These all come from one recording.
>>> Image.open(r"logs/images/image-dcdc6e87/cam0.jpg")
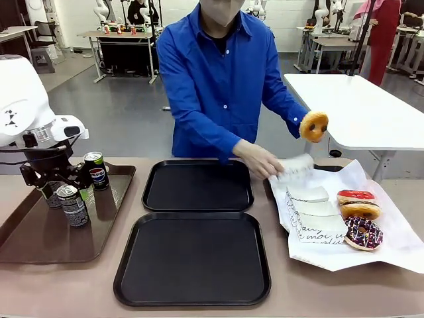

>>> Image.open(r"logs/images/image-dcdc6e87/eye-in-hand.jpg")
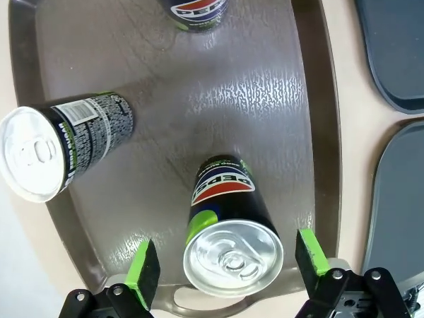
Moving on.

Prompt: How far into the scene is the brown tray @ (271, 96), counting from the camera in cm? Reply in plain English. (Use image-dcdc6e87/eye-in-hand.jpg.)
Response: Seen from the camera, the brown tray @ (271, 96) lies at a depth of 21.2 cm.

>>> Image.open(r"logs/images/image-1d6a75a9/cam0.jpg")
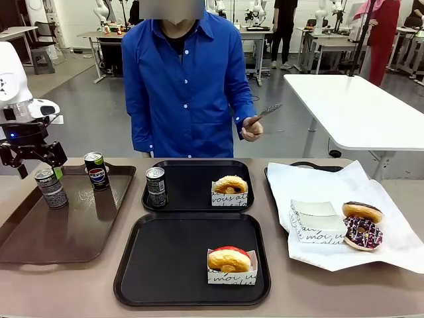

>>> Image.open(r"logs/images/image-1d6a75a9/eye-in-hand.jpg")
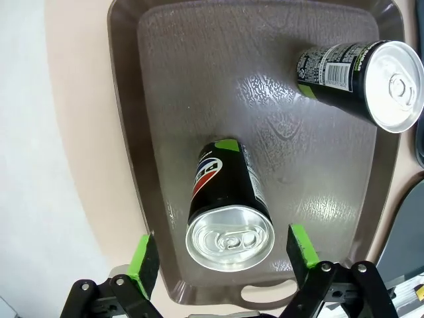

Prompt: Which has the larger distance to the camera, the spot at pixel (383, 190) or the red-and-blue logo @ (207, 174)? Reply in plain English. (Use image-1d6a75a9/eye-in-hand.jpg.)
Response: Between the spot at pixel (383, 190) and the red-and-blue logo @ (207, 174), the greater distance from the camera belongs to the spot at pixel (383, 190).

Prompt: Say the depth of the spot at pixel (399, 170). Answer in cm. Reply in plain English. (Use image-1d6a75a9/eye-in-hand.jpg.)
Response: Relative to the camera, the spot at pixel (399, 170) sits at a depth of 25.0 cm.

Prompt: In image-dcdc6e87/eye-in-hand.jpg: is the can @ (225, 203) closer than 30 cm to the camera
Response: Yep.

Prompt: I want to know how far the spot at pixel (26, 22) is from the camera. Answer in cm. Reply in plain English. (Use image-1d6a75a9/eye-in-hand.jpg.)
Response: Looking through the camera, the spot at pixel (26, 22) is about 17.6 cm away.

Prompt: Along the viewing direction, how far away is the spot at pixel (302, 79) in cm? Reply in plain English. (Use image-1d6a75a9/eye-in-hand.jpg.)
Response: From the look of it, the spot at pixel (302, 79) is 18.6 cm from the camera.

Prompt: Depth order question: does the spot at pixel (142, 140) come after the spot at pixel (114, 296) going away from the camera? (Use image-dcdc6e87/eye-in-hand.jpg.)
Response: Yep.

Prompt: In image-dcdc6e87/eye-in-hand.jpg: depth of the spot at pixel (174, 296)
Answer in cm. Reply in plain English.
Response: From where the picture was taken, the spot at pixel (174, 296) is about 27.0 cm away.

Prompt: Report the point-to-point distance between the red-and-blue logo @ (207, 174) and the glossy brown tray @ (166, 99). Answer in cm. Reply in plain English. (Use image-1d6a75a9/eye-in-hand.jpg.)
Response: As the crow flies, the red-and-blue logo @ (207, 174) to the glossy brown tray @ (166, 99) is 9.3 cm.

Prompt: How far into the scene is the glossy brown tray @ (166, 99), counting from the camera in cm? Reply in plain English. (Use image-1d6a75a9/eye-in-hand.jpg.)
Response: The camera depth at the glossy brown tray @ (166, 99) is 21.6 cm.

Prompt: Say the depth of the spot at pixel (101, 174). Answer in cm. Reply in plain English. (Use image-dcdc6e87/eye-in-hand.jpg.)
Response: The distance from the camera to the spot at pixel (101, 174) is 23.5 cm.

